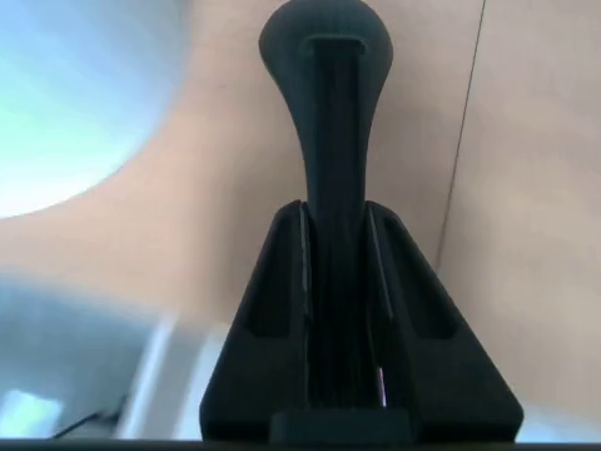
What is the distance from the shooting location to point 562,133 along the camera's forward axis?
17.5 centimetres

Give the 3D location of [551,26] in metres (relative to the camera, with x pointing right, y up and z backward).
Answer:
(0.120, 0.095, -0.192)

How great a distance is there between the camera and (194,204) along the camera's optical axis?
0.183m

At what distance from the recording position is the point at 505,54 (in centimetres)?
19.0

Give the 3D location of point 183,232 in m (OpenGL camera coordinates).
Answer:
(-0.052, -0.003, -0.181)

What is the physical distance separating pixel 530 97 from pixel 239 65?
13.6 centimetres

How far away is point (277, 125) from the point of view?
18.9 centimetres

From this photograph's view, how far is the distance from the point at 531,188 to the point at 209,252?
13.9cm

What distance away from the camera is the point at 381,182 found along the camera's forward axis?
17.8 centimetres

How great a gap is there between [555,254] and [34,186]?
22.7 cm

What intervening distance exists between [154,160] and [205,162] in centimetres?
2.5

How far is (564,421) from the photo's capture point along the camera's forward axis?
5.88 inches

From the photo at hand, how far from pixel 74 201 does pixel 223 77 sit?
0.091m

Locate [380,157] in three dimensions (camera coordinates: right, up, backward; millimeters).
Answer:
(35, 30, -182)

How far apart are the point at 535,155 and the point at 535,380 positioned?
0.092m

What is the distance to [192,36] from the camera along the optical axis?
20.6cm

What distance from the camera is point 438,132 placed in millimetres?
182

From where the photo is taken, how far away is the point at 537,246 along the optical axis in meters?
0.164
